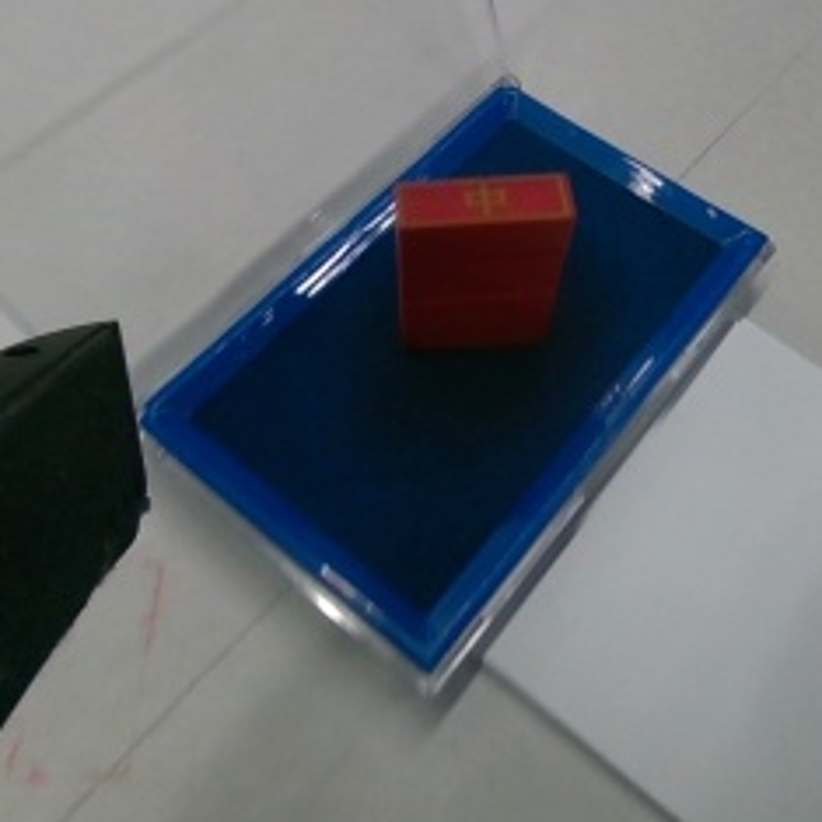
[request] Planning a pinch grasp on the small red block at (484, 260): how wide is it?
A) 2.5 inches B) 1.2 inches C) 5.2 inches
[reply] B
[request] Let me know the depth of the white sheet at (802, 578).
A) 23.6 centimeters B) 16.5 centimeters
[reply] B
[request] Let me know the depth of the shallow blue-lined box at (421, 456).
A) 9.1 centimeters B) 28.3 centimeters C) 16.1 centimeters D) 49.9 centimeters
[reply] C
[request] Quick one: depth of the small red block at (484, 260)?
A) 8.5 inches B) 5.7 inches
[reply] B
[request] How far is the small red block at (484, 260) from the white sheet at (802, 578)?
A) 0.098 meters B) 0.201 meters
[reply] A
